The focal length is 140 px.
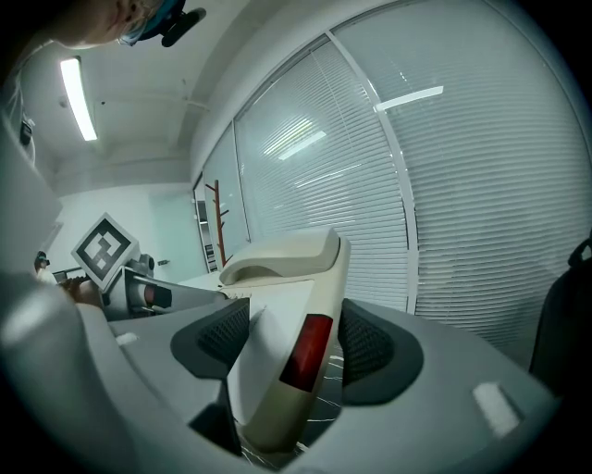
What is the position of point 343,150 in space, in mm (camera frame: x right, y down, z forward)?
(222, -390, 574)

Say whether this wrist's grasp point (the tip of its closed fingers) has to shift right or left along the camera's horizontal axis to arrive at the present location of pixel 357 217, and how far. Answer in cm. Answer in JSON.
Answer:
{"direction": "right", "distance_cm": 28.4}

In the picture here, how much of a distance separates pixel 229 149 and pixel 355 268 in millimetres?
1517

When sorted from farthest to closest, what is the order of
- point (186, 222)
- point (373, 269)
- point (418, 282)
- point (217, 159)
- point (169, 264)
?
1. point (186, 222)
2. point (169, 264)
3. point (217, 159)
4. point (373, 269)
5. point (418, 282)

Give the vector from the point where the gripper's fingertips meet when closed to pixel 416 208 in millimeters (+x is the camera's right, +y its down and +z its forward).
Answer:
(461, -150, 318)

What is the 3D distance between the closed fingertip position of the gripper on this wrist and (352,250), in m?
0.595

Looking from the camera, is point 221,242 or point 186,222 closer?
point 221,242

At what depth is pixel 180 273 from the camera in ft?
7.506

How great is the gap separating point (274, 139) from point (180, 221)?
2.713 metres

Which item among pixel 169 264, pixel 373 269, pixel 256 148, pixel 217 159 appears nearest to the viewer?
pixel 373 269

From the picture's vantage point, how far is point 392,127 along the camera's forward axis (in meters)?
0.408

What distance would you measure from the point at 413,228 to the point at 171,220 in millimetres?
3435

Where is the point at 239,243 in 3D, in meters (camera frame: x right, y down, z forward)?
(-0.560, 0.084, 1.326)

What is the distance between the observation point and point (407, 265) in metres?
0.477

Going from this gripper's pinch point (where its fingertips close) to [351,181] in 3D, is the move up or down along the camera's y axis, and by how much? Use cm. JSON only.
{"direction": "up", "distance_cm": 29.0}

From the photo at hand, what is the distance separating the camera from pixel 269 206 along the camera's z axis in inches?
37.62

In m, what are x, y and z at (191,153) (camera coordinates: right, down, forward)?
(-2.121, -1.662, 2.231)

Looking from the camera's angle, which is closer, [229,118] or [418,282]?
[418,282]

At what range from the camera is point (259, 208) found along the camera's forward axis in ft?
3.389

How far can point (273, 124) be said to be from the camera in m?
0.811

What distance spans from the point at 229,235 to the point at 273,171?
0.915m

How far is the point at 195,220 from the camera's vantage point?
2.594 metres

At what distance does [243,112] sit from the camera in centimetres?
100.9

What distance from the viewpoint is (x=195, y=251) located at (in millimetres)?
2560

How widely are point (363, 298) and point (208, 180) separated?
7.197ft

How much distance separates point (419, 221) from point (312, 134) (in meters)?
0.658

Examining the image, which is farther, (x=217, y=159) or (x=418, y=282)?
(x=217, y=159)
